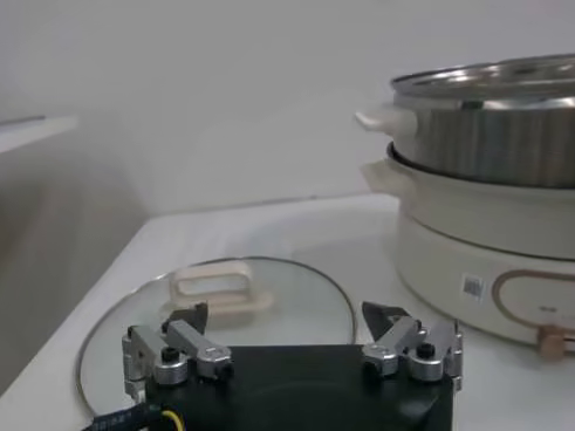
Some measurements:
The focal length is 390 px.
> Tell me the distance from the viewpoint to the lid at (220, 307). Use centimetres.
38.3 centimetres
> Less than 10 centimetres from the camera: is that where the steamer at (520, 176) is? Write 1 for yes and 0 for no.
0
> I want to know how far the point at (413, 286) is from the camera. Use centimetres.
40.9 centimetres
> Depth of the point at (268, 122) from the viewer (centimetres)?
68.8 centimetres
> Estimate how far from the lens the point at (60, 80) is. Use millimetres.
657 millimetres
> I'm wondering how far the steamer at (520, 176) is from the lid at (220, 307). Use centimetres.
28.1 centimetres
